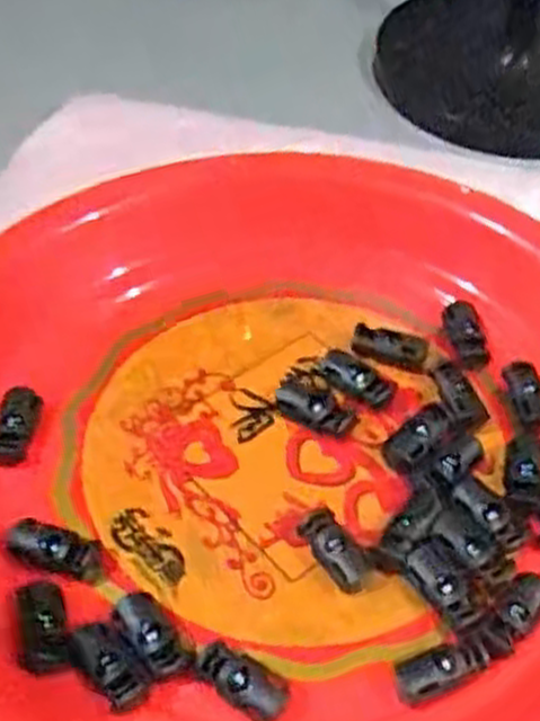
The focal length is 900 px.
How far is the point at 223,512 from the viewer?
285mm

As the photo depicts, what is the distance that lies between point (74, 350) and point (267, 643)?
0.132 meters

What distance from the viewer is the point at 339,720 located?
242 mm

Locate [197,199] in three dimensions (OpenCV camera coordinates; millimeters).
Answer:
(-27, -60, 357)

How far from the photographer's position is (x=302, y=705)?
0.244 m

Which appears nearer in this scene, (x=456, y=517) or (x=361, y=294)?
(x=456, y=517)

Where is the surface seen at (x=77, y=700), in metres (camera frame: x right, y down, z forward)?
(-0.052, 0.092, 0.237)

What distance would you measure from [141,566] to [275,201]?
0.156 m

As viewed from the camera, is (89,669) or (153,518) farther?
(153,518)

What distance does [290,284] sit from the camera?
351 millimetres

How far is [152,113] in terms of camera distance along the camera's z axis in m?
0.433

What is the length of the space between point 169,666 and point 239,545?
0.152ft

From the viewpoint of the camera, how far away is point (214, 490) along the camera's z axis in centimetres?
29.1

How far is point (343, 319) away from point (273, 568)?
10.4cm

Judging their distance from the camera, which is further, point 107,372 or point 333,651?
point 107,372

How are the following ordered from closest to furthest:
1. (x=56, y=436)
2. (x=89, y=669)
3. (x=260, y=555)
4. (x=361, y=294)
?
(x=89, y=669) < (x=260, y=555) < (x=56, y=436) < (x=361, y=294)

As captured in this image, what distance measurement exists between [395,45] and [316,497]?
1238 mm

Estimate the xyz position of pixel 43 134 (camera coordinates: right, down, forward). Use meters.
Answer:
(-0.098, -0.097, 0.414)

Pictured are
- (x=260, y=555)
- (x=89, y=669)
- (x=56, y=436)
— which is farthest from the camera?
(x=56, y=436)

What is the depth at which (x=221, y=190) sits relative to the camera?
0.358 meters

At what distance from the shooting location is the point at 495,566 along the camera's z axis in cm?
26.7

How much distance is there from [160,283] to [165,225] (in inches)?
0.84

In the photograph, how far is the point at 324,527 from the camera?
0.888 ft
